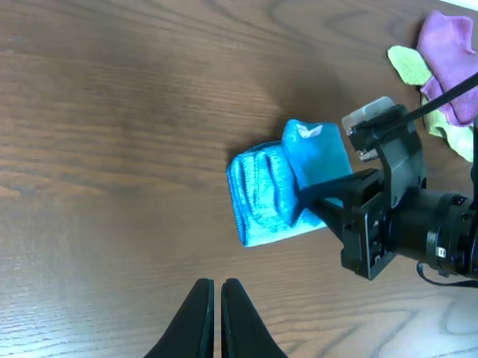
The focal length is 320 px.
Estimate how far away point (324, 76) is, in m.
0.462
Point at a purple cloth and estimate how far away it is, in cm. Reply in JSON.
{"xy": [444, 48], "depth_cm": 52.3}
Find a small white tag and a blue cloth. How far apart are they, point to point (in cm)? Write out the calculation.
Small white tag: at (307, 133), depth ≈ 38.1 cm
Blue cloth: at (289, 164), depth ≈ 36.6 cm
Gap across the image ≈ 4.5 cm
Depth gap = 38.1 - 36.6 = 1.5 cm
Distance = √(gap across the image² + depth gap²) = √(4.5² + 1.5²) = 4.7 cm
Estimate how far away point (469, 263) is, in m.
0.210
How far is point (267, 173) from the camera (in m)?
0.360
